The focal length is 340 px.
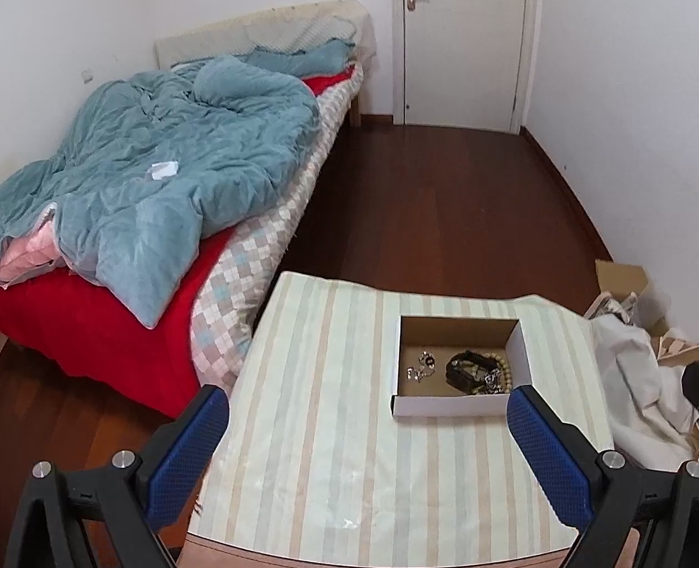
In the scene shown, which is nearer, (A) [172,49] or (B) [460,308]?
(B) [460,308]

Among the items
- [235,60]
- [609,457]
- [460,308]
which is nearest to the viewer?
[609,457]

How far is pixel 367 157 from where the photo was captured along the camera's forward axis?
1889 mm

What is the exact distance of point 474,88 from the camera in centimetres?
196.2

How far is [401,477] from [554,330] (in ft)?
1.160

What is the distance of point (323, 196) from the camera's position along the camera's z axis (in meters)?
1.620

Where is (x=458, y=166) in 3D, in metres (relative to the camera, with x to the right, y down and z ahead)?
(0.622, -0.680, 1.790)

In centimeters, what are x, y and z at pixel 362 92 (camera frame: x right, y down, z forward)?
(8.0, -135.7, 212.6)

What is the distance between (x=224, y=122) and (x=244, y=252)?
0.672m

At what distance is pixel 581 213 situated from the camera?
1.361 metres

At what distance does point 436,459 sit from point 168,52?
9.481ft

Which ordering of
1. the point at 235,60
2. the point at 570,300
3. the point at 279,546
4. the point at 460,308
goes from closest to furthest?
the point at 279,546, the point at 460,308, the point at 570,300, the point at 235,60

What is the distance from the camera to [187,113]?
44.64 inches

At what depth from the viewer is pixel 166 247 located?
1.664 ft

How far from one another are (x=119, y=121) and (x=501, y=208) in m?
1.911

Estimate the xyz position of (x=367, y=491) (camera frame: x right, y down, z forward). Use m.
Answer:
(0.020, 0.257, 0.363)

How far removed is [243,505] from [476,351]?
1.319 feet

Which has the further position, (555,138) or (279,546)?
(555,138)

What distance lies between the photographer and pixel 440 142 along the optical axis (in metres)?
2.027

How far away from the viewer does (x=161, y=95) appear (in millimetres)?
1419

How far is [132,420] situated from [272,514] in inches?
32.34

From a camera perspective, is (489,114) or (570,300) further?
(489,114)

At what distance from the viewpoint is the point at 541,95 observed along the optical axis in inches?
66.33
